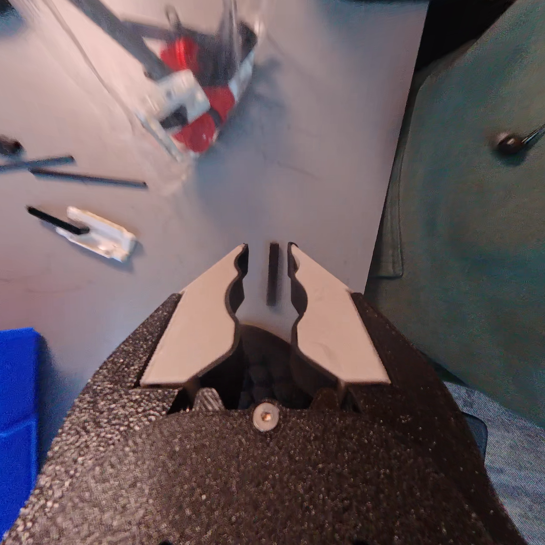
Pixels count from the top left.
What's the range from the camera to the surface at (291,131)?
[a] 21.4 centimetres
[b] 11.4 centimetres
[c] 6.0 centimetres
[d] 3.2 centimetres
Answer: a
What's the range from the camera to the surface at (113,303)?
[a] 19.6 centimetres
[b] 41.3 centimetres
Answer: a
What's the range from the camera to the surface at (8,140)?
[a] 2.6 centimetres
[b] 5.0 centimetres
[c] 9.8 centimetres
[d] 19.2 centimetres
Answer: d
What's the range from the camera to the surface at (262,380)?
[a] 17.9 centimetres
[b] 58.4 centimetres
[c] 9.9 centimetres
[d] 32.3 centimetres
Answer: a
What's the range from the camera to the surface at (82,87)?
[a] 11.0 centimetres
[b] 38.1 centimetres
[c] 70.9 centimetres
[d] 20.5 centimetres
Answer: d
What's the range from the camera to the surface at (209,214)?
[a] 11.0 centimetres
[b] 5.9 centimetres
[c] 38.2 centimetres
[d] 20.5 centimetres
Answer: d
